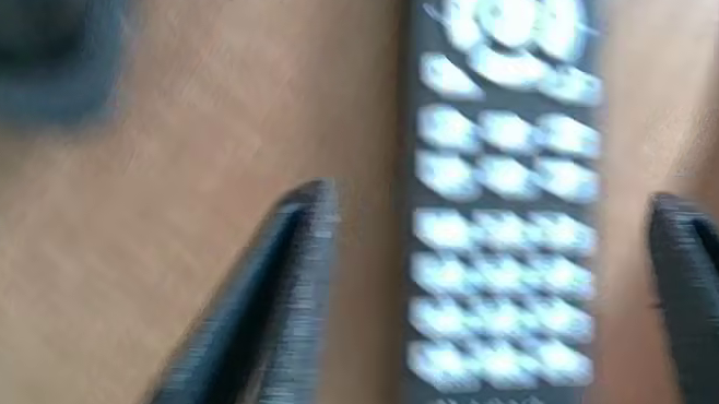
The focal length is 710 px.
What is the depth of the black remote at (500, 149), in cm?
19.1
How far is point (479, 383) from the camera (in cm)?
18.2
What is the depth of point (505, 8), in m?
0.178
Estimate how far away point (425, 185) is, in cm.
17.5
